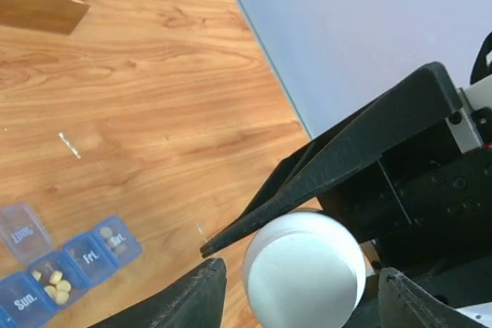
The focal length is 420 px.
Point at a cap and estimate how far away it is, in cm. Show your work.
Pixel: (302, 275)
Edge pixels: (251, 241), (353, 310)
Apparent span = √((353 - 251)² + (310 - 241)²) = 123 px
Actual span ≈ 4.5 cm
Distance from the camera = focal length × actual span / apparent span = 420 × 4.5 / 123 = 15.4 cm
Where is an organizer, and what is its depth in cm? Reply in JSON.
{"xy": [49, 289], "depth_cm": 30.3}
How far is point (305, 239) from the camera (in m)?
0.148
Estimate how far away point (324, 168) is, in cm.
17.5
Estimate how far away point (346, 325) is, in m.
0.180
